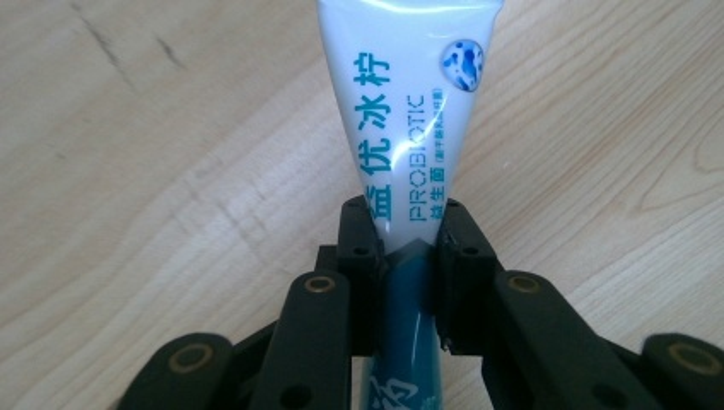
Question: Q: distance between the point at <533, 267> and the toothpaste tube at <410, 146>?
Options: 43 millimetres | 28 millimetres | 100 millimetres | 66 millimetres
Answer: 100 millimetres

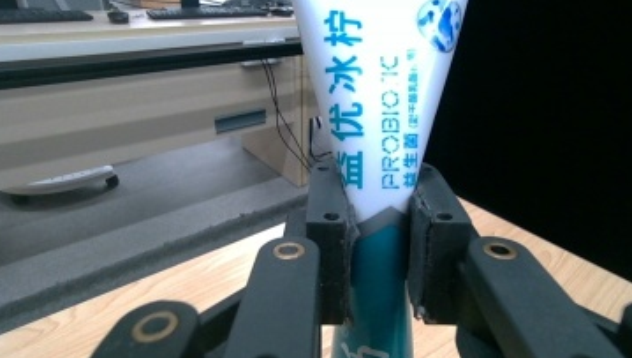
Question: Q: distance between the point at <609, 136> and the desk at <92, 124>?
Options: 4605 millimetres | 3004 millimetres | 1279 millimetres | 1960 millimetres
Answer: 1279 millimetres

